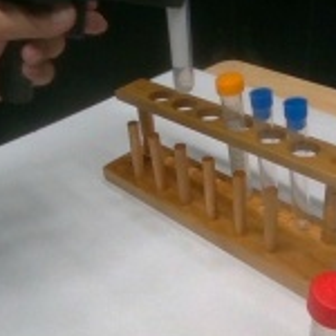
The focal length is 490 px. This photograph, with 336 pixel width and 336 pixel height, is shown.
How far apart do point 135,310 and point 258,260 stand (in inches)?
3.86

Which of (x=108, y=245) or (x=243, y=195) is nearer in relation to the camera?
(x=243, y=195)

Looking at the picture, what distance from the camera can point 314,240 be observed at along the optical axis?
36.9 cm

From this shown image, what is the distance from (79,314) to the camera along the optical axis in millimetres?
350

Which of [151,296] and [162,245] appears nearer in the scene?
[151,296]

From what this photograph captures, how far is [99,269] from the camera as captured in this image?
1.266 ft

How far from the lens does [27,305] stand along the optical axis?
361 mm

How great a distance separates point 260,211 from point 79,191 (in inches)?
7.15

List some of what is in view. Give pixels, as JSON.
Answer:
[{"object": "wooden rack", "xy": [234, 186]}]

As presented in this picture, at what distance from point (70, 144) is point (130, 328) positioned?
0.277 meters

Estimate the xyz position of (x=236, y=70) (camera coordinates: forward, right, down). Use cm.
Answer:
(74.2, 10.3, -14.7)

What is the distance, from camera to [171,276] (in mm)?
372

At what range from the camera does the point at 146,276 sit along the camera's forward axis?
37.5cm

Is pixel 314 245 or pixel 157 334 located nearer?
pixel 157 334

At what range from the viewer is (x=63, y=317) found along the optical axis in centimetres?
34.8

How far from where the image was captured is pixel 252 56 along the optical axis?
184.8 cm

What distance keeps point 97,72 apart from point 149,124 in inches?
39.10

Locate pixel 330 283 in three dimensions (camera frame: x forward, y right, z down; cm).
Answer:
(18.7, 6.3, 4.5)
